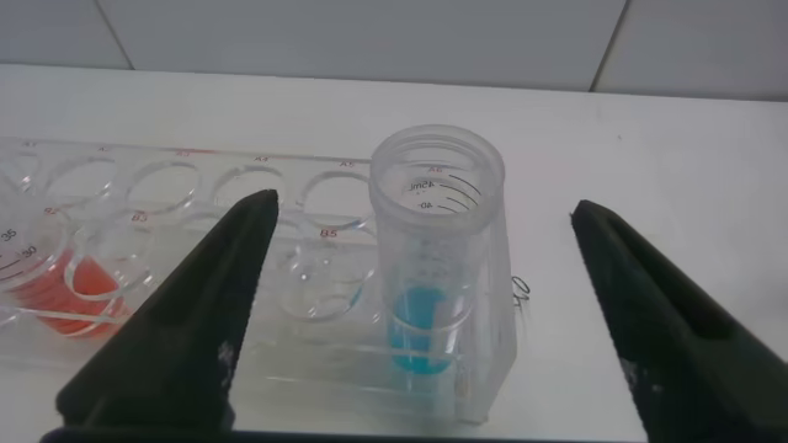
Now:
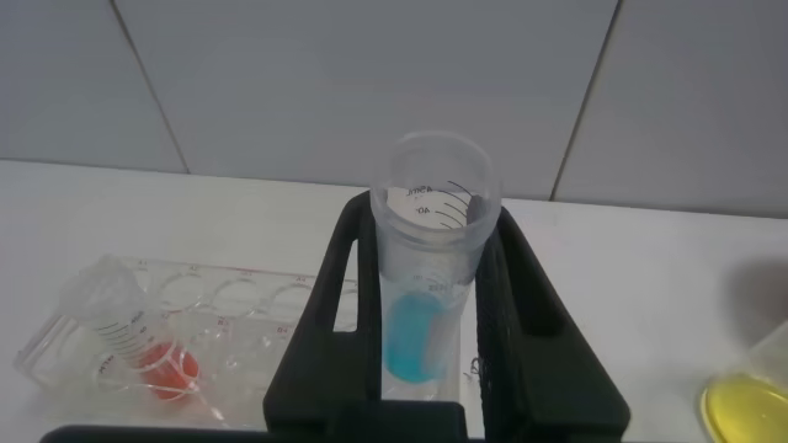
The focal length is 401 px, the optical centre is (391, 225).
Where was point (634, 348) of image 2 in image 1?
[720, 261]
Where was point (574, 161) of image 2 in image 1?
[629, 32]
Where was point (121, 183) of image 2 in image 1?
[47, 84]
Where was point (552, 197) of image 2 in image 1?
[592, 88]
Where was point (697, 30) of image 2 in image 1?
out of view
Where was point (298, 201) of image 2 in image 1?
[272, 98]
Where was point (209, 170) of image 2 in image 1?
[159, 64]
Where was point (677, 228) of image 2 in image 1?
[757, 120]
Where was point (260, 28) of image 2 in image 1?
out of view
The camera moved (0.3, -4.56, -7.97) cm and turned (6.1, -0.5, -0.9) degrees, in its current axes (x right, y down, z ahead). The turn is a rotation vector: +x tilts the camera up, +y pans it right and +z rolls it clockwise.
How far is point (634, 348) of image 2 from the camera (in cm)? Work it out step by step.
In image 1: (720, 261)
Lens distortion: small
Without the rotation = (720, 261) rotated by (-6.1, 0.5, 0.9) degrees = (730, 310)
Disparity in x = 730 − 634 = 96 px
Pixels from centre = 730 − 391 = 339 px
Depth = (focal length × move right − pixels from centre × move ahead) / disparity = (401 × 0.3 − 339 × (-7.97)) / 96 = (120.3 − (-2701.83)) / 96 = 2822.13 / 96 = 29.4 cm
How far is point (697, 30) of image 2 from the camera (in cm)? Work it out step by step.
In image 1: out of view, so can't triangulate
Depth ≈ 28.7 cm
